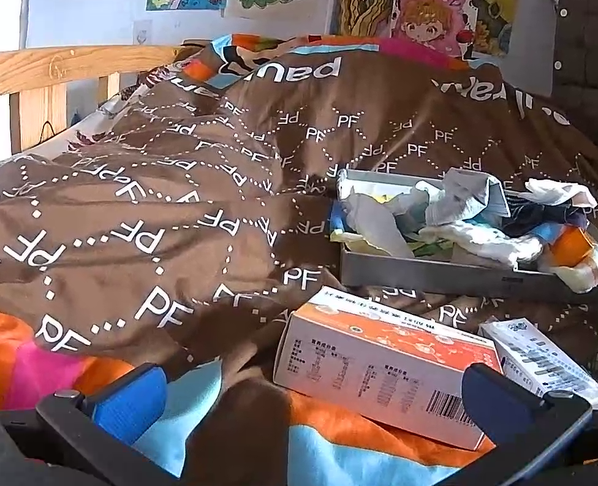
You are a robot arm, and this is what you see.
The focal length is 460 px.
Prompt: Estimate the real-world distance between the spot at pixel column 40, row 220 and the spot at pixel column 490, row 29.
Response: 51.4 in

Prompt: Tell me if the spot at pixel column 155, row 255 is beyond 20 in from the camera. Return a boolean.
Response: false

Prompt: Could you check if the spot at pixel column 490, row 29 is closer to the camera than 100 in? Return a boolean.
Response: true

